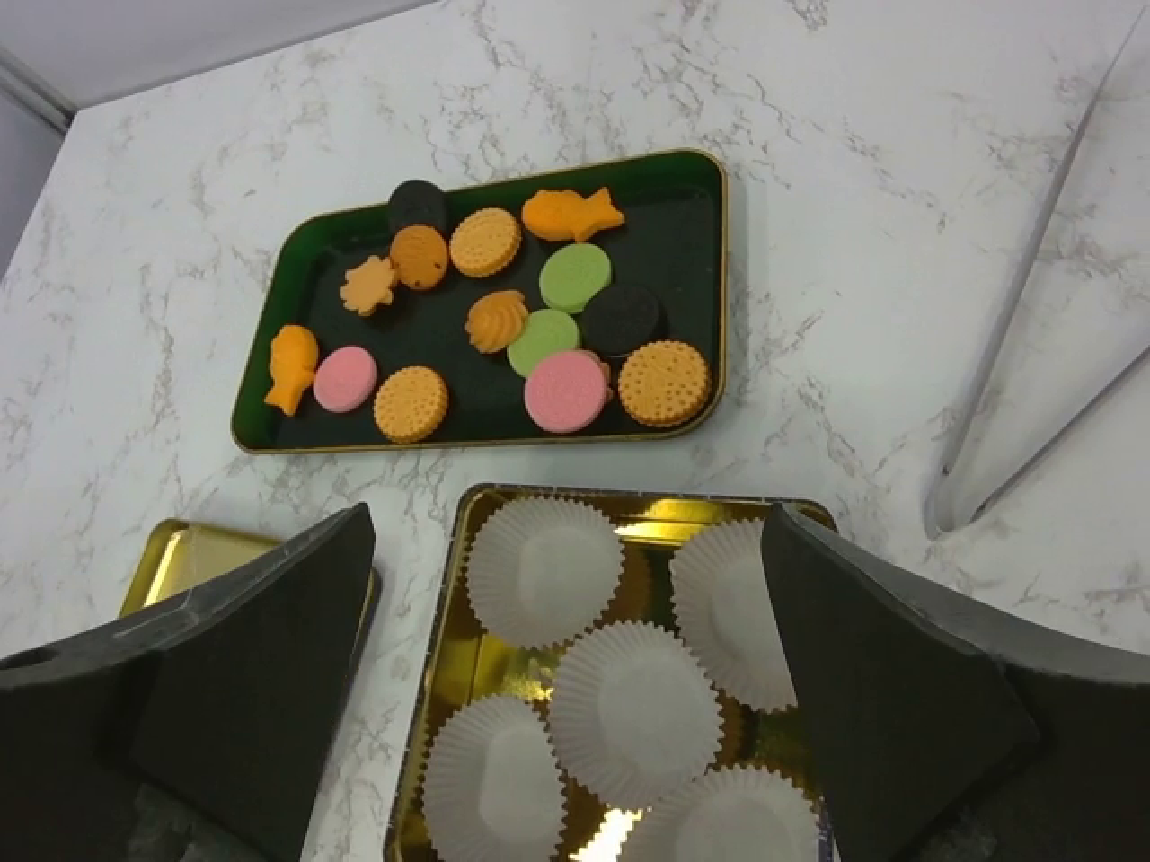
Question: Would the centre of the photo get closer to the orange fish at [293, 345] if the orange fish were nudged slightly leftward?
Answer: no

Question: To slide the orange fish away from the centre of the photo, which side of it should you push on, right or left?
Answer: right

